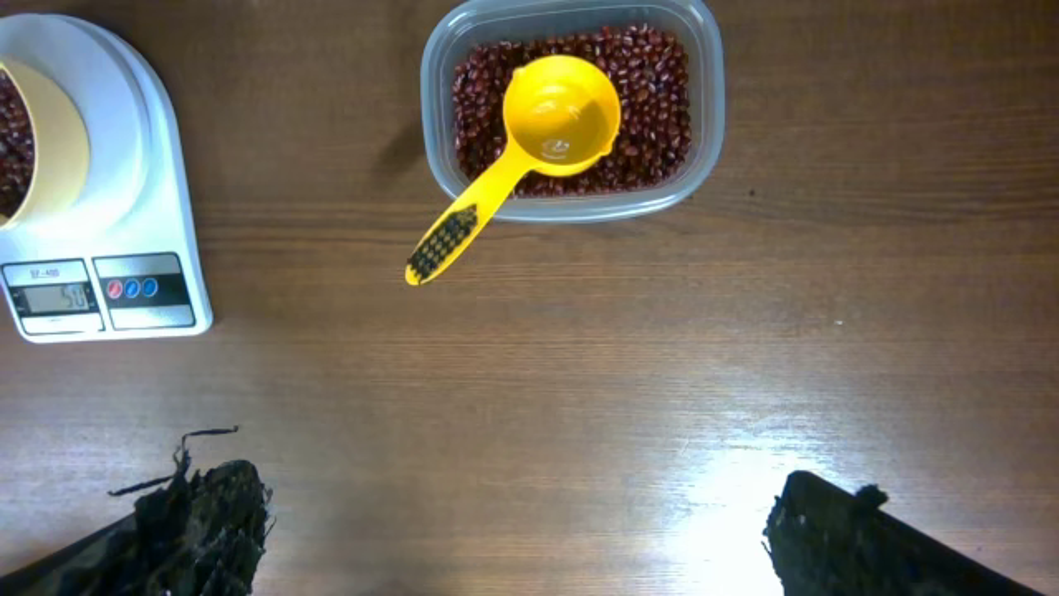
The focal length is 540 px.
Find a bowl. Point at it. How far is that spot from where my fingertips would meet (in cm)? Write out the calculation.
Where the fingertips would meet: pixel (523, 494), depth ≈ 9.5 cm
Bowl: pixel (60, 138), depth ≈ 32.3 cm
Ahead = object depth − fingertip depth = 32.3 − 9.5 = 22.8 cm
Right of the fingertips ≈ -28.2 cm
Down from the fingertips ≈ -13.1 cm
Straight-line distance = √(ahead² + right² + down²) = √(22.8² + (-28.2)² + (-13.1)²) = 38.6 cm
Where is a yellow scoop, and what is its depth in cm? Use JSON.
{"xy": [560, 98], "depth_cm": 30.3}
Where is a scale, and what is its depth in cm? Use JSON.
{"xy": [101, 280], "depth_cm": 38.8}
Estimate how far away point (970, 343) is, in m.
0.355
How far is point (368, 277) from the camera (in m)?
0.388
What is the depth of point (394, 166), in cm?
37.5
